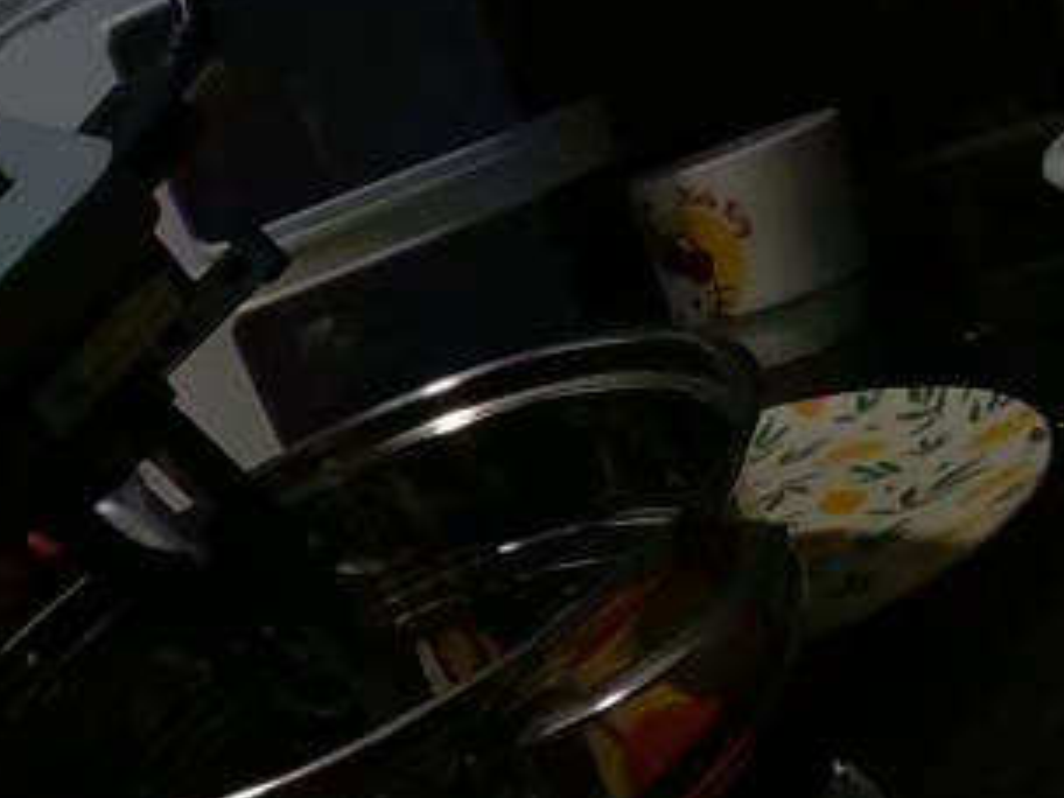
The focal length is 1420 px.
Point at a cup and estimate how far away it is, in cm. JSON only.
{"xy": [754, 225], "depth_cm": 51.4}
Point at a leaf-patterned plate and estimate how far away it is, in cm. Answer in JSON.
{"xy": [887, 477], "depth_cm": 37.8}
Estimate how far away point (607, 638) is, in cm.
19.6
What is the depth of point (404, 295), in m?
0.490
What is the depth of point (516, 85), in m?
0.510
